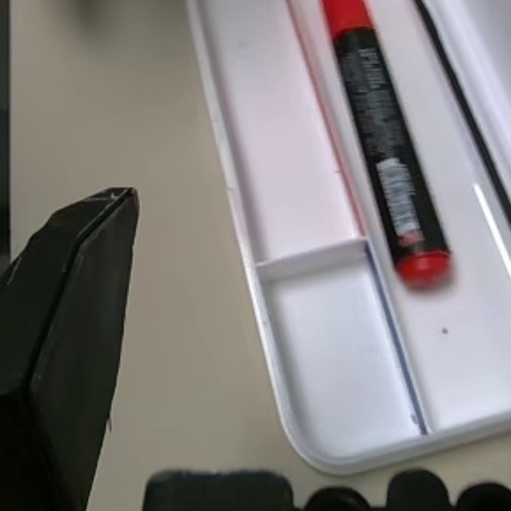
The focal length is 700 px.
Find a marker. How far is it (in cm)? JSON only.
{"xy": [414, 236], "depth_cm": 21.0}
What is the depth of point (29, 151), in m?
0.25
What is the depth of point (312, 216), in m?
0.23
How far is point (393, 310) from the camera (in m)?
0.21
